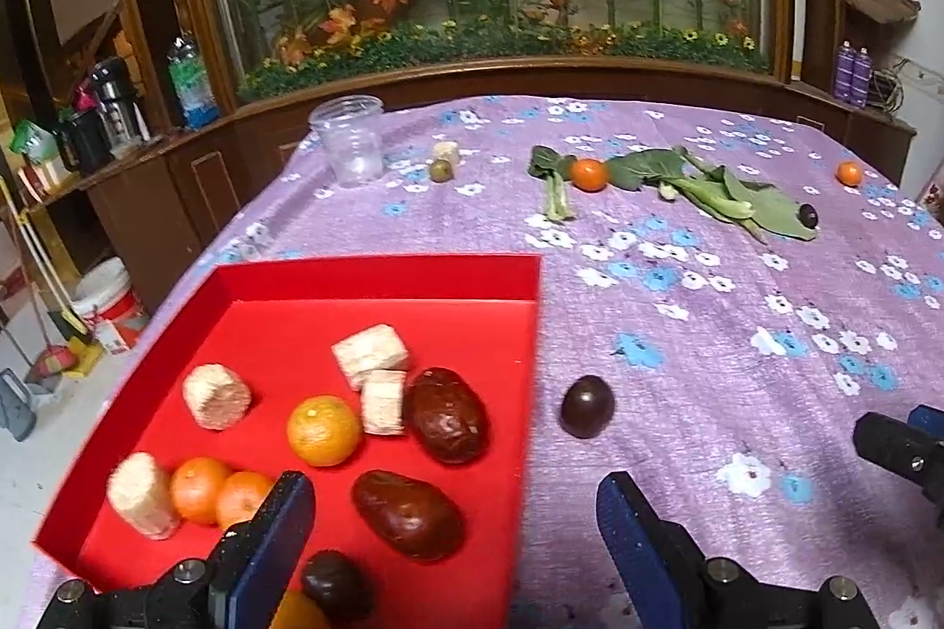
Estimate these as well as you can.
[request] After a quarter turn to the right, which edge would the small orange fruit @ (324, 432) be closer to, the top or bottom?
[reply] top
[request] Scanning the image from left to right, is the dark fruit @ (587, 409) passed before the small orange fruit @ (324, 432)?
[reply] no
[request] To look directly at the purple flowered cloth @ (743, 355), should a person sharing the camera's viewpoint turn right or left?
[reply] right
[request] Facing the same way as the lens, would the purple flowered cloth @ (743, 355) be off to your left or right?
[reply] right
